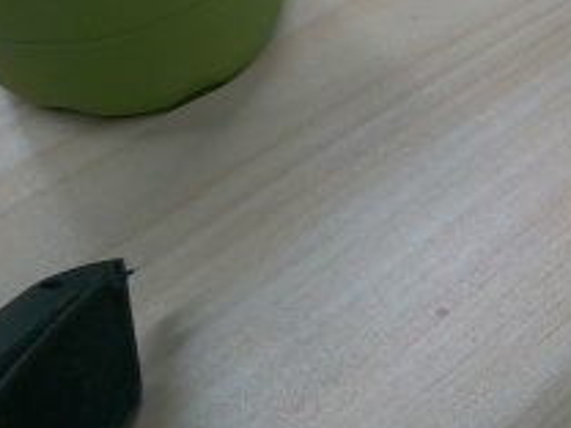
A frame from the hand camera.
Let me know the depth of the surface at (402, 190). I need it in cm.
It's about 11.3cm away.

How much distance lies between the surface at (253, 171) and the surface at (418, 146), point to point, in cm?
Roughly 3.3cm.

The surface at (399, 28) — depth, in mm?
That's 133mm.

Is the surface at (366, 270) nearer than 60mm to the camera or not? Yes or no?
no

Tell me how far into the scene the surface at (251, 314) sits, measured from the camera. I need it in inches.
4.1in or so.

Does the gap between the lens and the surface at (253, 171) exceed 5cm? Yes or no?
yes

